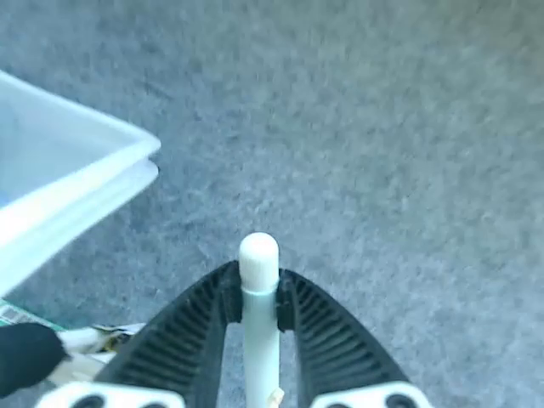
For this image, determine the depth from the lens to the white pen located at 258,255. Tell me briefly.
119 mm from the camera.
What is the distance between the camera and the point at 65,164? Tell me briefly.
About 234 mm.
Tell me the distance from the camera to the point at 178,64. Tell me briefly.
Close to 251 mm.
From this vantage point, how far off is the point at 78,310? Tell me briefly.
The camera is 222 mm from the point at 78,310.
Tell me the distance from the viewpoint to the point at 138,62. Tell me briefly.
Looks like 249 mm.
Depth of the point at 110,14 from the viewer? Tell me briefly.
I'd estimate 254 mm.
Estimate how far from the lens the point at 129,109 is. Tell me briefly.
Roughly 244 mm from the viewpoint.
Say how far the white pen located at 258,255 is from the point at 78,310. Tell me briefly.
It's about 158 mm.
